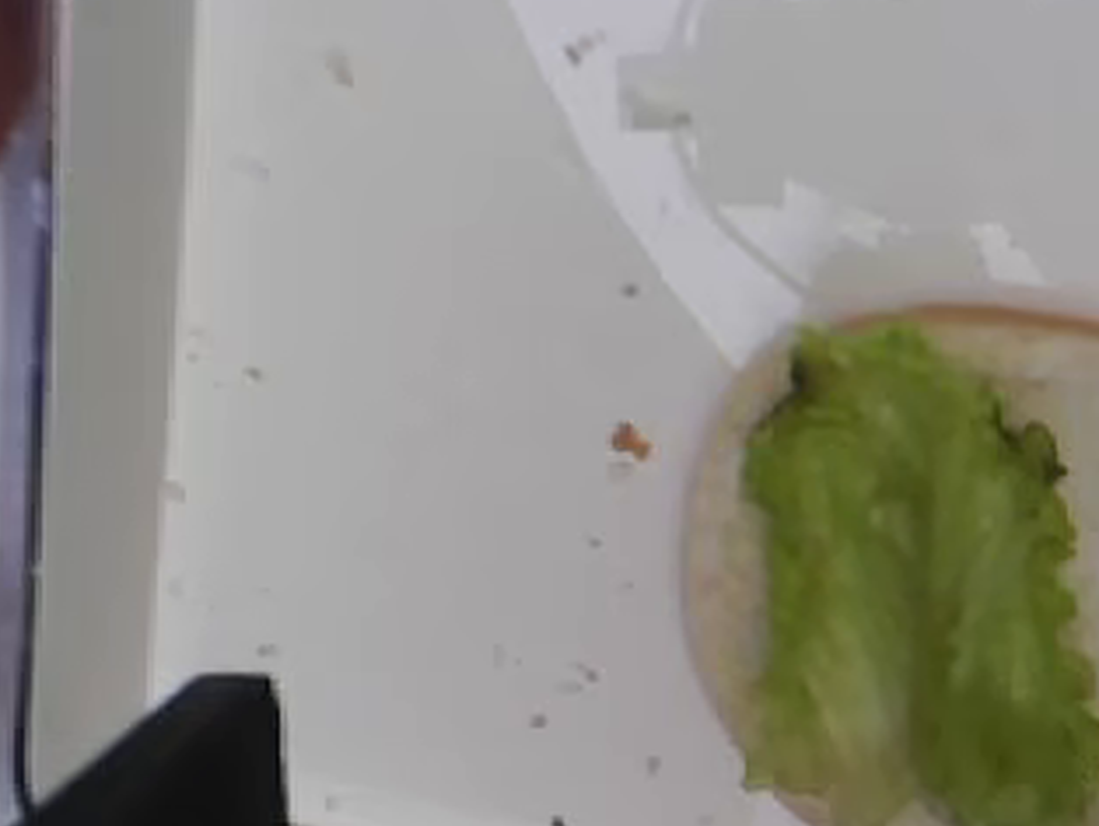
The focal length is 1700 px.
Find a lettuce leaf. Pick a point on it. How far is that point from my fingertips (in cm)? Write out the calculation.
Where the fingertips would meet: at (724, 812), depth ≈ 11.9 cm
Lettuce leaf: at (922, 663), depth ≈ 23.9 cm
Ahead = object depth − fingertip depth = 23.9 − 11.9 = 12.0 cm
Right of the fingertips ≈ 2.7 cm
Down from the fingertips ≈ 1.2 cm
Distance = √(ahead² + right² + down²) = √(12.0² + 2.7² + 1.2²) = 12.4 cm
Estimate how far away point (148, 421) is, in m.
0.27
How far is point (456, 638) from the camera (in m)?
0.28
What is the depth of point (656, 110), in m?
0.24
